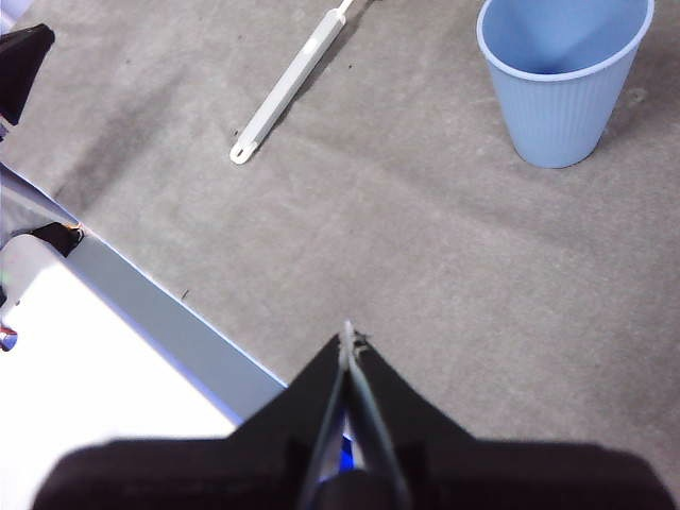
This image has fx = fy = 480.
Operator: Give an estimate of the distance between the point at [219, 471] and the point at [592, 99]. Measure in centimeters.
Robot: 26.9
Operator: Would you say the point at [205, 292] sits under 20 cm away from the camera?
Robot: No
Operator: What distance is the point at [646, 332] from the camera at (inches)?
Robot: 10.9
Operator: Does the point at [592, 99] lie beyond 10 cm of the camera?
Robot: Yes
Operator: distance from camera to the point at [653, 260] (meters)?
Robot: 0.288
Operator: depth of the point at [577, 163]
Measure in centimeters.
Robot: 32.7
